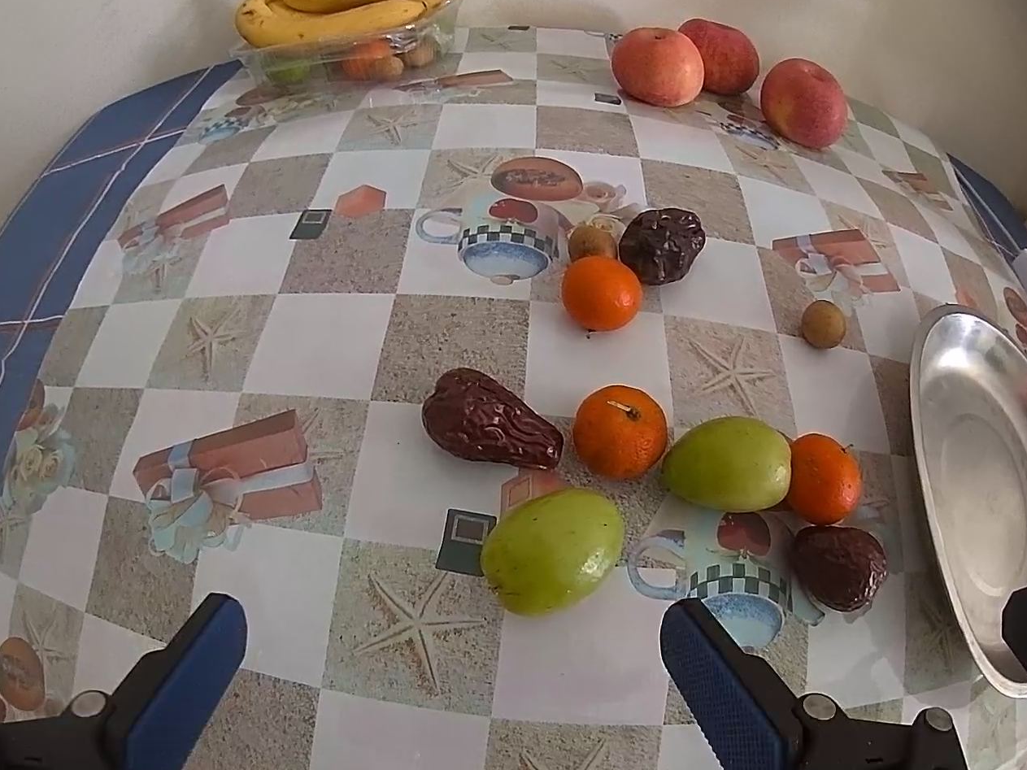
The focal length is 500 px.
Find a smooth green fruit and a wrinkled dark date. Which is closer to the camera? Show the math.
Smooth green fruit: pixel (553, 552), depth ≈ 14.8 cm
Wrinkled dark date: pixel (492, 430), depth ≈ 17.8 cm
Depths: 14.8 < 17.8
Closer to the camera: smooth green fruit
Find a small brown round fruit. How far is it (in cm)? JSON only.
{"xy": [824, 324], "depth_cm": 18.9}
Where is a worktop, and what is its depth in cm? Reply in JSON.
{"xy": [295, 286], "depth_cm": 24.4}
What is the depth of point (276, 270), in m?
0.250
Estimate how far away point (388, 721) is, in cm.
16.4
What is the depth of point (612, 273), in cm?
19.4
